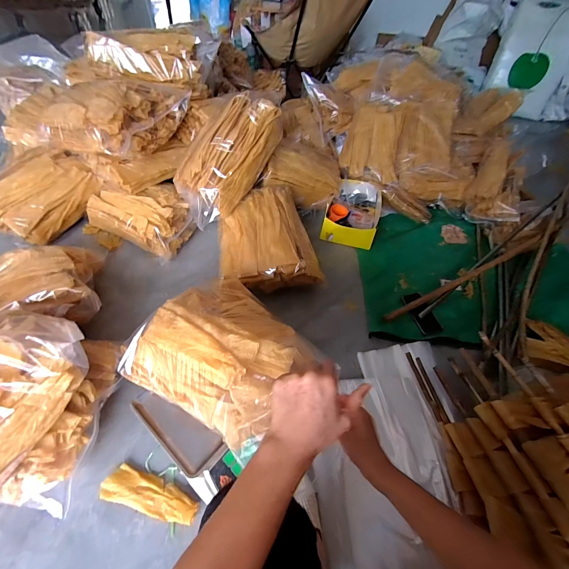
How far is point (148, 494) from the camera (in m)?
0.668
